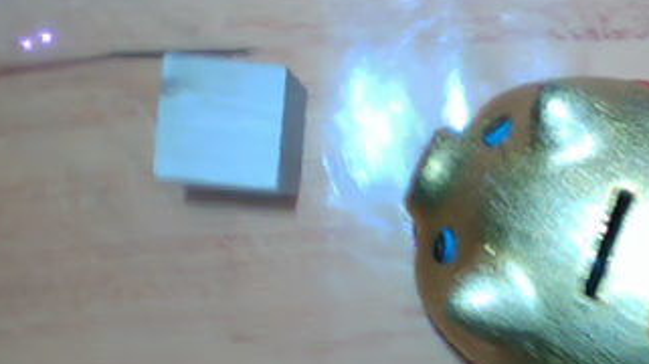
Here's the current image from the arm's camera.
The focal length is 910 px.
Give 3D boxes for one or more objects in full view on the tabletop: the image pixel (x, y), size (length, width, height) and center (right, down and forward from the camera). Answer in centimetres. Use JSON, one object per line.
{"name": "white cube", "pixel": [223, 124], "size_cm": [5.5, 5.2, 4.9], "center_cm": [-3.6, -2.0, 40.0]}

